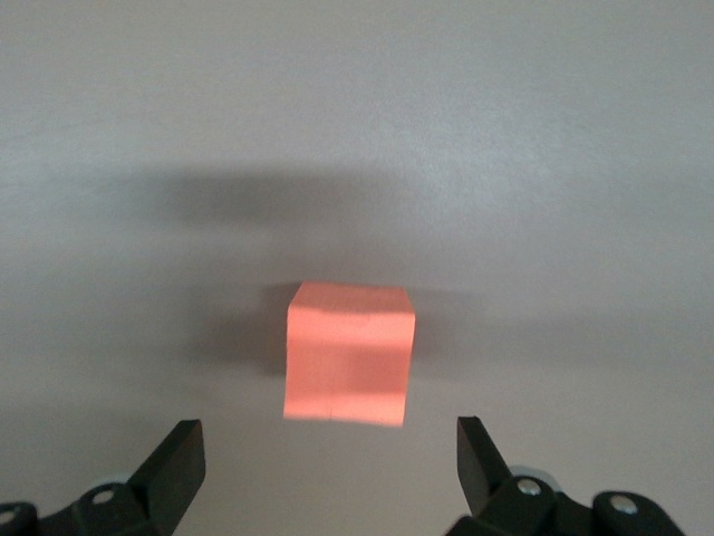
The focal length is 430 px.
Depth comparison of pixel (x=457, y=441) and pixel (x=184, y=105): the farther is pixel (x=184, y=105).
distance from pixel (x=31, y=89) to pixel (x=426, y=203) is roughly 24.4 centimeters
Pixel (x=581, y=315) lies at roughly 27.6 centimeters from the camera.
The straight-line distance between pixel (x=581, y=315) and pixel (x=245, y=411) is 23.1 centimeters.
